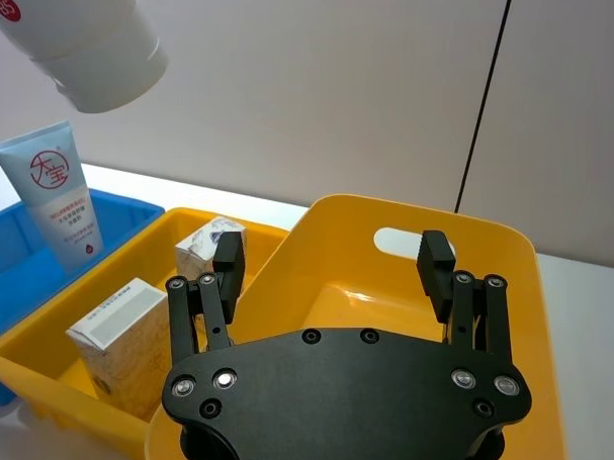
extra depth of the point at (476, 237) over the point at (223, 255) (mm) = 191
range delta the point at (430, 12) minus the point at (138, 410) (mm) = 87
the point at (363, 260) distance to camera (mm) = 432
